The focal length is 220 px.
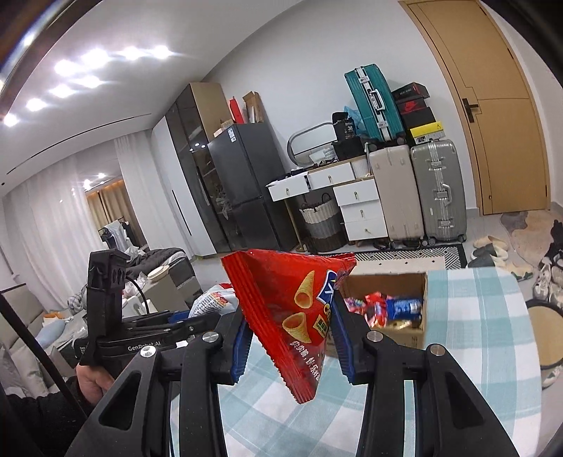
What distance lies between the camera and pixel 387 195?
1.516 m

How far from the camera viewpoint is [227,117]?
7.797ft

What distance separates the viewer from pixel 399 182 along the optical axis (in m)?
1.412

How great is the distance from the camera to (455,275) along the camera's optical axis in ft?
1.489

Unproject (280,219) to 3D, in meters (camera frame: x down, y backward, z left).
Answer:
(-0.241, -2.301, 0.109)

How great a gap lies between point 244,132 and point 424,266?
2.055 metres

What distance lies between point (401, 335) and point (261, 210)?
2080mm

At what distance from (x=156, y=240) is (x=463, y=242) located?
414.4 centimetres

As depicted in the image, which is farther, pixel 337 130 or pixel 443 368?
pixel 337 130

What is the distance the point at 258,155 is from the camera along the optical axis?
84.10 inches

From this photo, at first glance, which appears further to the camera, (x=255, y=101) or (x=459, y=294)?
(x=255, y=101)

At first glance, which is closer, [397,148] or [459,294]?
[459,294]

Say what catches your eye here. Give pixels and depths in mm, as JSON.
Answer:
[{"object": "box", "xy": [419, 332], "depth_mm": 265}]

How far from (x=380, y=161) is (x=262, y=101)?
1.634m

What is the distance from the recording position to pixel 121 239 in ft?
11.028

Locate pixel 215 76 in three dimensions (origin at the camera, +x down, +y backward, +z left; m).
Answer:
(-2.334, -2.236, 1.066)

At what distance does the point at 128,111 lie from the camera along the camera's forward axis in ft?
6.594

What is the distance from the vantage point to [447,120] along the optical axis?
1.307 metres
